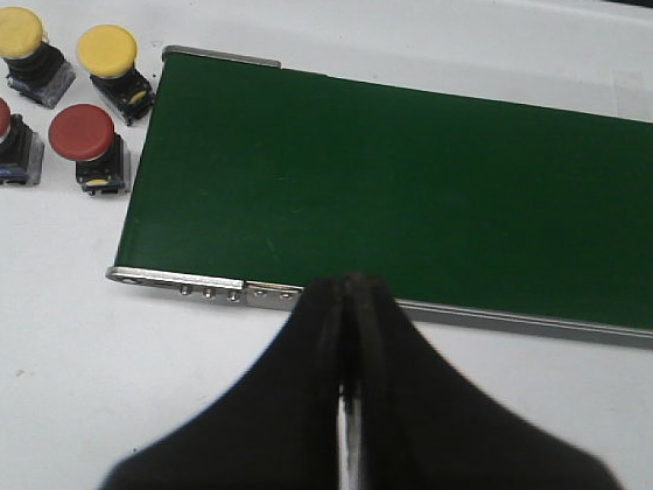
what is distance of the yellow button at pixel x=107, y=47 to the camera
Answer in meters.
Approximately 0.376 meters
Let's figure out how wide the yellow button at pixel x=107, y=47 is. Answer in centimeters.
Approximately 3.6 centimeters
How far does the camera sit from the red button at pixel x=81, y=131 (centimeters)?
Approximately 35.3 centimeters
